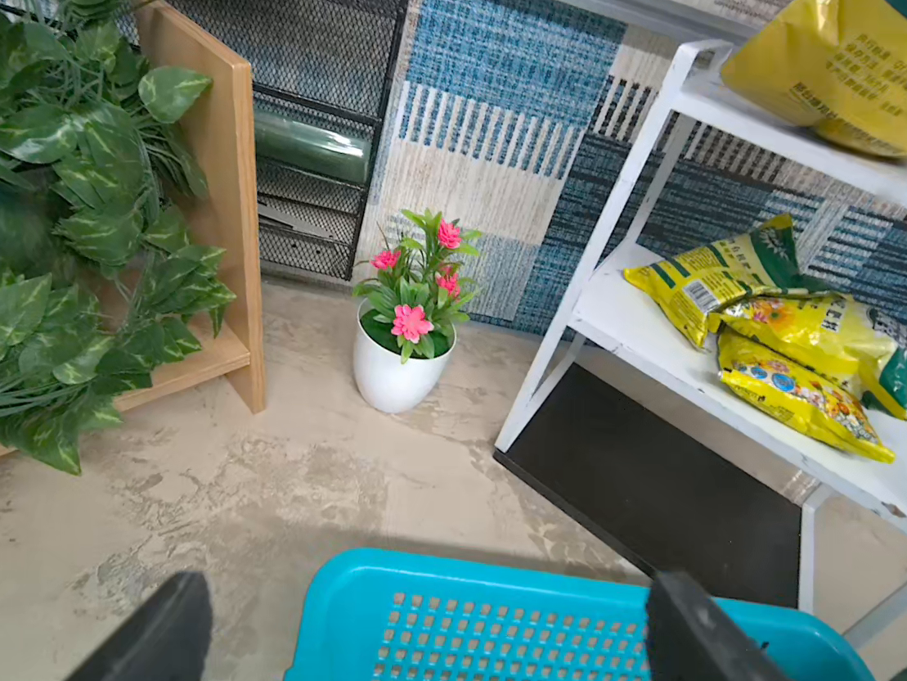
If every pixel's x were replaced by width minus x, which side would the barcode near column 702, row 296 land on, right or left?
Left
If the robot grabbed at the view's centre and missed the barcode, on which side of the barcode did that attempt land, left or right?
Left
